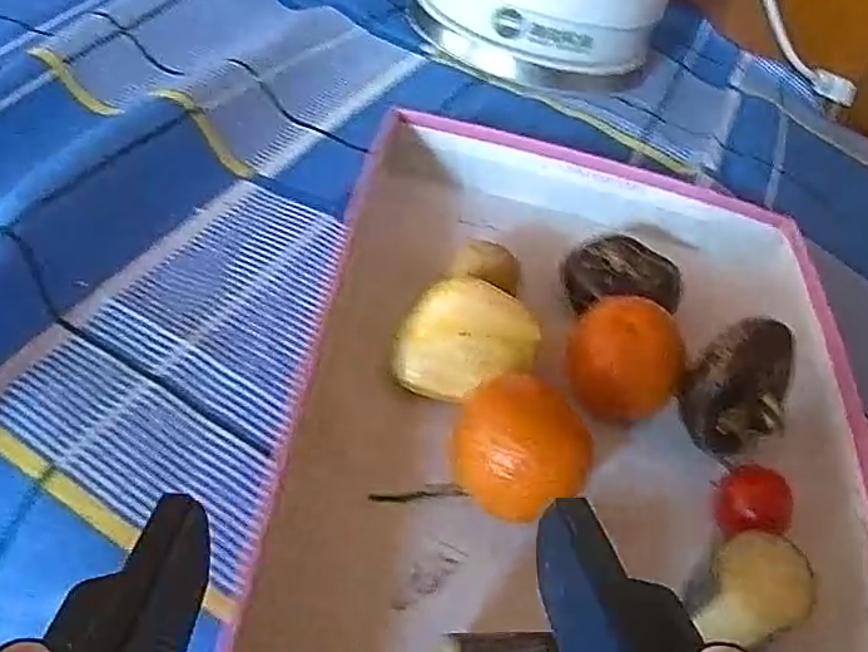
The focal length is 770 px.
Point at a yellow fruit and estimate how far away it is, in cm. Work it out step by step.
Location: (470, 331)
Edges: (436, 397), (498, 288)
Apparent span = √((498 − 436)² + (397 − 288)²) = 125 px
Real span ≈ 3.8 cm
Depth = focal length × real span ÷ apparent span = 770 × 3.8 ÷ 125 = 23.4 cm
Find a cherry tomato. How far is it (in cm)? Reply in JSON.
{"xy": [754, 500], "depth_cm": 20.6}
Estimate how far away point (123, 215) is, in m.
0.270
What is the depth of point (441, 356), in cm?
23.1
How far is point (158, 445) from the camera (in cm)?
21.4
